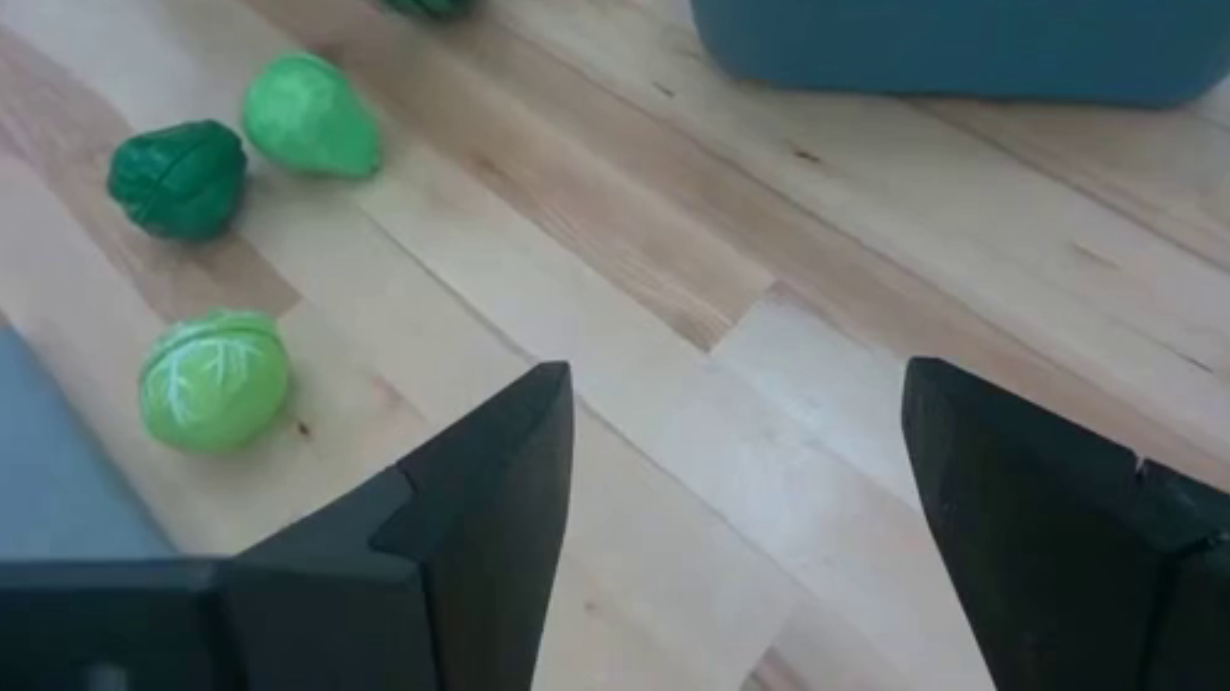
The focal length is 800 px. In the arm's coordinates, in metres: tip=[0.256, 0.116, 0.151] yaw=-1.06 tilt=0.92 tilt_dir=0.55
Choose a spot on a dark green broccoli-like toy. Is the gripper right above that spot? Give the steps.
Dark green broccoli-like toy: pixel (176, 171)
Spot straight below the gripper: (723, 595)
Offset right in the picture ~ -0.220 m
Offset up in the picture ~ 0.159 m
Picture right, in the arm's axes = (cos(yaw), sin(yaw)) = (cos(-1.06), sin(-1.06)) = (0.489, -0.872)
Picture up, in the arm's axes = (-sin(yaw), cos(yaw)) = (0.872, 0.489)
Move = offset right * picture right + offset up * picture up = -0.220 * (0.489, -0.872) + 0.159 * (0.872, 0.489) = (0.031, 0.270) m
Target = tip + move = (0.256, 0.116) + (0.031, 0.270) = (0.287, 0.386) m
Length of the move = sqrt(0.031**2 + 0.270**2) = 0.272 m
Lined up (within 0.02 m)? 0.272 >= 0.02, so no
